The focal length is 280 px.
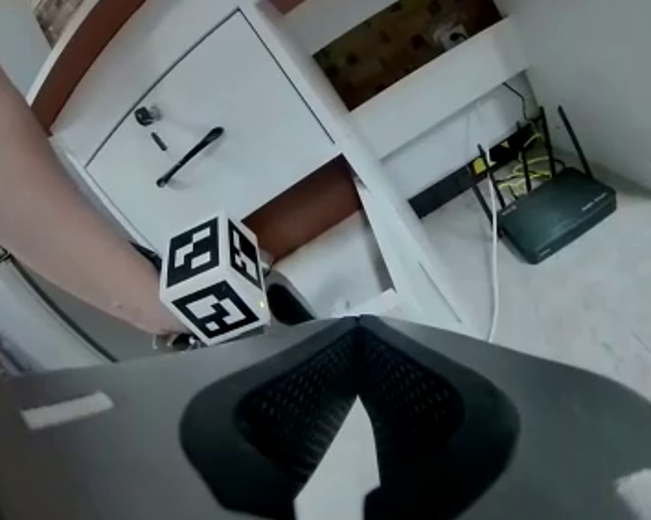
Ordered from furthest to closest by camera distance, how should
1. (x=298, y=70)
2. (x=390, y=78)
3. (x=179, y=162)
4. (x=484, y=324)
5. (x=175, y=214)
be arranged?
1. (x=390, y=78)
2. (x=484, y=324)
3. (x=175, y=214)
4. (x=179, y=162)
5. (x=298, y=70)

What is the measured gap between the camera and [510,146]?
72.5 cm

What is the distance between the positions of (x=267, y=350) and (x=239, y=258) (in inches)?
5.79

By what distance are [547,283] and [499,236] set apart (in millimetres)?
178

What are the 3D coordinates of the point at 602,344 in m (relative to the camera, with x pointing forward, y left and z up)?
(0.347, -0.447, -0.177)

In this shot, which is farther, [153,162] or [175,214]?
[175,214]

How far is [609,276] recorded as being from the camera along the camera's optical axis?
0.382 m

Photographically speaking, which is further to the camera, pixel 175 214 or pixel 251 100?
pixel 175 214

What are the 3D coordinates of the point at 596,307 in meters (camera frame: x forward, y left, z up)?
(0.380, -0.476, -0.121)

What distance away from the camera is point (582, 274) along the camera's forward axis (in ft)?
1.401

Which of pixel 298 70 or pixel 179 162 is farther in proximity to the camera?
pixel 179 162

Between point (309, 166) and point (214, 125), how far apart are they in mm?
117

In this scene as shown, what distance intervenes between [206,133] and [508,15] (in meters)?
0.767

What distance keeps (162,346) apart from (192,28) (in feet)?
1.078

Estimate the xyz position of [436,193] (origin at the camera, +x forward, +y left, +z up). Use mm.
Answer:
(836, -360, 204)

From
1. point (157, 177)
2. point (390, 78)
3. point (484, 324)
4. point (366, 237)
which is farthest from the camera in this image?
point (390, 78)

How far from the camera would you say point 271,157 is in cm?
29.6

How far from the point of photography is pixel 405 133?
0.647 metres

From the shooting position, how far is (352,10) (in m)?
0.470

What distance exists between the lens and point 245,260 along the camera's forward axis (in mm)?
234

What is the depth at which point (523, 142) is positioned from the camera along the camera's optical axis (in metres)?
0.705

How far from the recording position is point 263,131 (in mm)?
278

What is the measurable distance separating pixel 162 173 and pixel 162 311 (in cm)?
17.2
